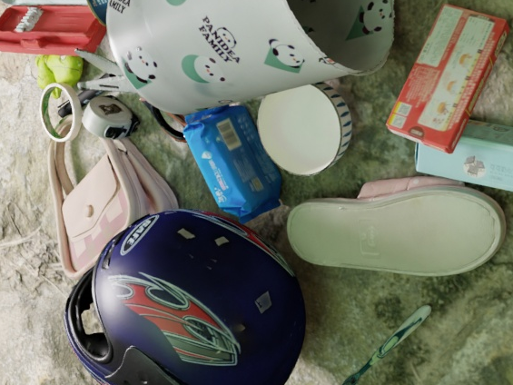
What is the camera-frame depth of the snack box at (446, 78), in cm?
88.2
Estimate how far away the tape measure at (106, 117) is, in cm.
116.9
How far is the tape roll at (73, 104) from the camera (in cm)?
120.2
